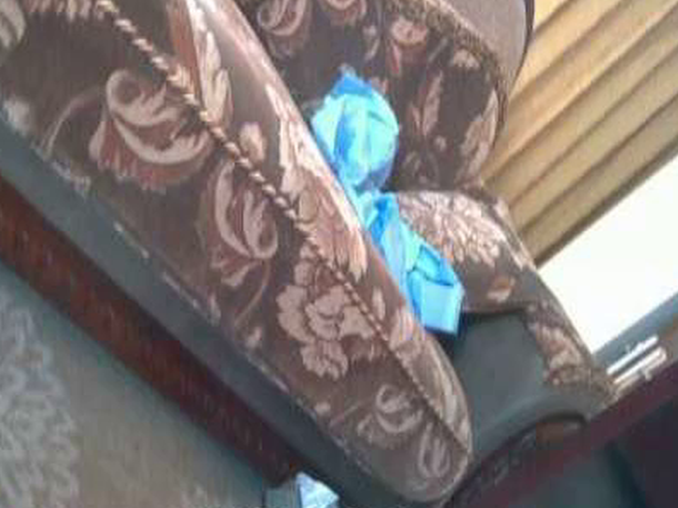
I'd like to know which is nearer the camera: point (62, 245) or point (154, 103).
point (154, 103)
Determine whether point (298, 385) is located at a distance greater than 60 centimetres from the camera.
yes
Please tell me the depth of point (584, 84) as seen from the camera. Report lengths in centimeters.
289.6 centimetres
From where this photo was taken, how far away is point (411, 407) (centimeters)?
105.9 centimetres
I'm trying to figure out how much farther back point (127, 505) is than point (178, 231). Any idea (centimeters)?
14.2 centimetres
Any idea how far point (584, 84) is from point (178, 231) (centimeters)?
263.6 centimetres
